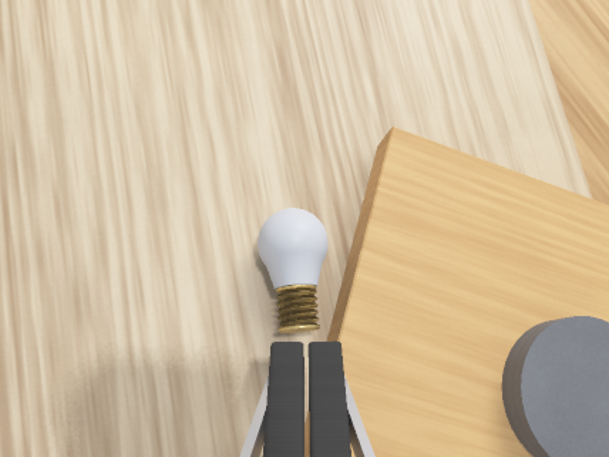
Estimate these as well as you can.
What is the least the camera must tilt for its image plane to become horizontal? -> 20°.
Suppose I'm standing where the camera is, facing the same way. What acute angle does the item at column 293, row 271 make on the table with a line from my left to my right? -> 86°.
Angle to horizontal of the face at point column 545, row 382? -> 0°.
